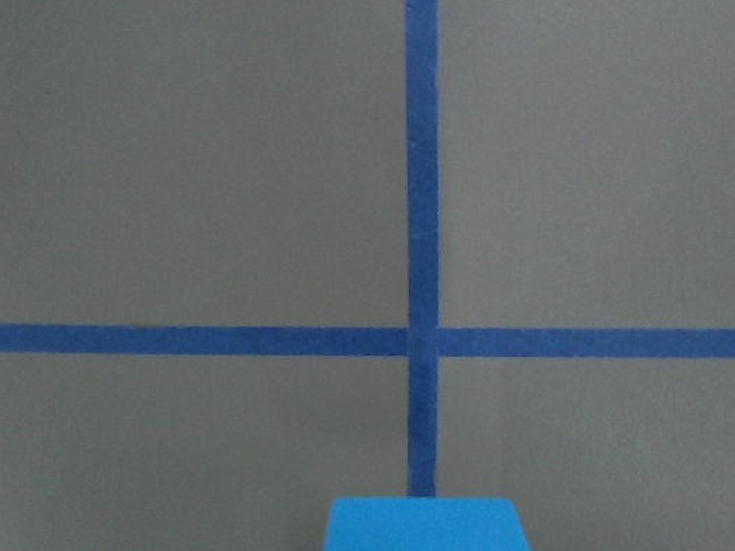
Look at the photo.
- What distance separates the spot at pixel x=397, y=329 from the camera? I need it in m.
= 0.218
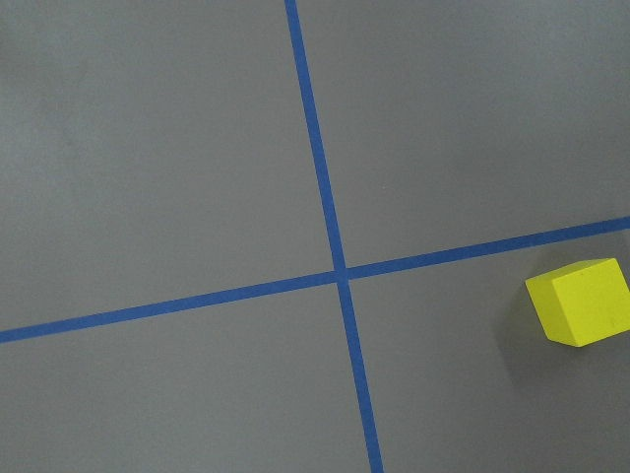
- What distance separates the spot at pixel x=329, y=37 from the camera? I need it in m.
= 0.404
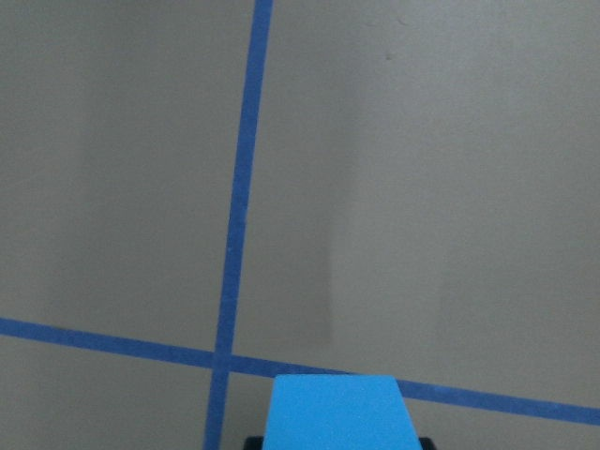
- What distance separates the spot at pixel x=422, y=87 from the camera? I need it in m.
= 0.248
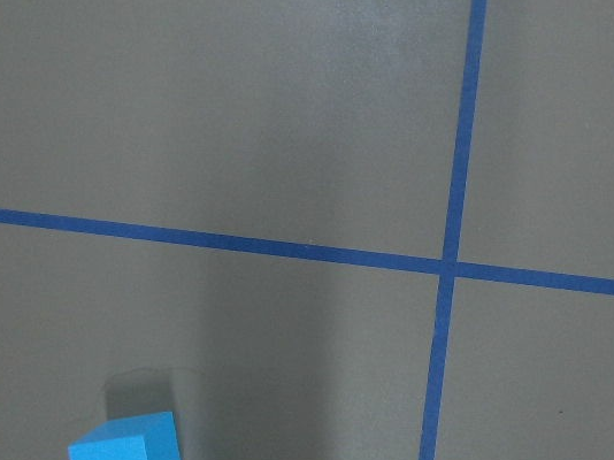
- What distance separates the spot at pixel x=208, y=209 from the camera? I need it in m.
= 0.369
